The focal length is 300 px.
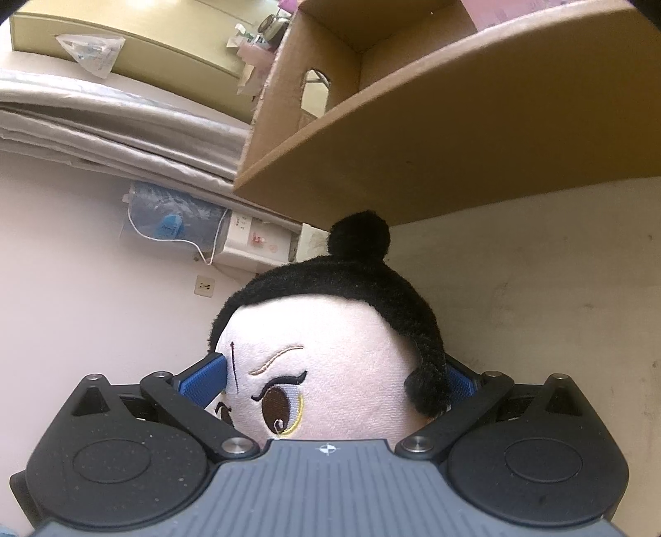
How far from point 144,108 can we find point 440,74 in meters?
1.04

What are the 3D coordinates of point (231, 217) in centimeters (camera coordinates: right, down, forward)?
(-38.2, -25.8, 116.0)

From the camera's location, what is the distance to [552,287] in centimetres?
14.3

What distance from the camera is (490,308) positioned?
0.17 meters

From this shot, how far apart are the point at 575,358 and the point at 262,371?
0.515ft

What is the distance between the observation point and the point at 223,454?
5.4 centimetres

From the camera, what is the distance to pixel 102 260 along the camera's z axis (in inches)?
39.08

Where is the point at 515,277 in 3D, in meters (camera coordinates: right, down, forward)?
(0.111, -0.004, 0.162)

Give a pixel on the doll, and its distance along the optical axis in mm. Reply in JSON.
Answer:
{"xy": [338, 363], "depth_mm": 100}

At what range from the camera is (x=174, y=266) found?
3.996 ft

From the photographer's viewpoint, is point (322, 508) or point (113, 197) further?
point (113, 197)

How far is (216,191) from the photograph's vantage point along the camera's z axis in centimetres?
104.0

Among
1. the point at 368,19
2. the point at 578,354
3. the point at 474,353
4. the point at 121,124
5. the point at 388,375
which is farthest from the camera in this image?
the point at 121,124

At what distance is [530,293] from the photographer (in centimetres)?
15.3

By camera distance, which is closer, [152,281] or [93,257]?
[93,257]

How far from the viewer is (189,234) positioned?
108.1 cm

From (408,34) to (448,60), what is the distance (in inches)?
11.73

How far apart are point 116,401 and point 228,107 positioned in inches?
55.30
